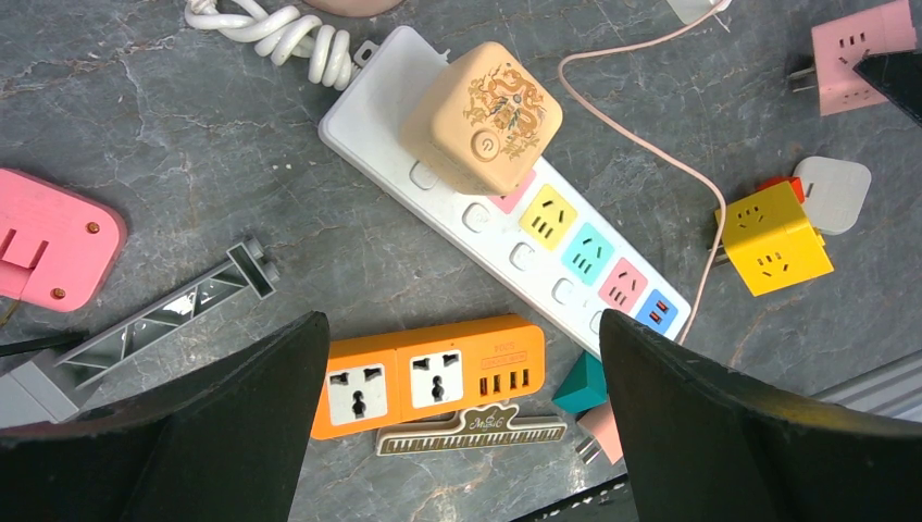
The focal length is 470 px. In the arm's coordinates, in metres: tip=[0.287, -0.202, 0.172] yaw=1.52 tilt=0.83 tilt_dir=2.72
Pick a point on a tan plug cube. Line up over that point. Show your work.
Tan plug cube: pixel (482, 125)
Spot straight below the gripper: (367, 263)
Offset right in the image ~ 0.038 m
Offset up in the image ~ 0.074 m
Image right, in the arm's axes = (cos(yaw), sin(yaw)) = (cos(1.52), sin(1.52)) = (0.051, 0.999)
Image up, in the arm's axes = (-sin(yaw), cos(yaw)) = (-0.999, 0.051)
Move = offset right * image right + offset up * image up = 0.038 * (0.051, 0.999) + 0.074 * (-0.999, 0.051) = (-0.072, 0.042) m
Goal = tip + move = (0.287, -0.202) + (-0.072, 0.042) = (0.215, -0.160) m
Distance to move = sqrt((-0.072)**2 + 0.042**2) = 0.083 m
Lined up already (within 0.02 m)? 0.083 >= 0.02, so no
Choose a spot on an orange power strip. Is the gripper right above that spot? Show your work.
Orange power strip: pixel (418, 374)
Spot straight below the gripper: (367, 263)
Offset right in the image ~ 0.024 m
Offset up in the image ~ -0.067 m
Image right, in the arm's axes = (cos(yaw), sin(yaw)) = (cos(1.52), sin(1.52)) = (0.051, 0.999)
Image up, in the arm's axes = (-sin(yaw), cos(yaw)) = (-0.999, 0.051)
Move = offset right * image right + offset up * image up = 0.024 * (0.051, 0.999) + (-0.067) * (-0.999, 0.051) = (0.068, 0.021) m
Goal = tip + move = (0.287, -0.202) + (0.068, 0.021) = (0.355, -0.181) m
Distance to move = sqrt(0.068**2 + 0.021**2) = 0.071 m
Lined up (within 0.02 m)? 0.071 >= 0.02, so no
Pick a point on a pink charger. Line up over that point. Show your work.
Pink charger: pixel (62, 233)
Spot straight below the gripper: (367, 263)
Offset right in the image ~ -0.148 m
Offset up in the image ~ 0.024 m
Image right, in the arm's axes = (cos(yaw), sin(yaw)) = (cos(1.52), sin(1.52)) = (0.051, 0.999)
Image up, in the arm's axes = (-sin(yaw), cos(yaw)) = (-0.999, 0.051)
Move = offset right * image right + offset up * image up = -0.148 * (0.051, 0.999) + 0.024 * (-0.999, 0.051) = (-0.032, -0.147) m
Goal = tip + move = (0.287, -0.202) + (-0.032, -0.147) = (0.255, -0.349) m
Distance to move = sqrt((-0.032)**2 + (-0.147)**2) = 0.150 m
Lined up already (within 0.02 m)? 0.150 >= 0.02, so no
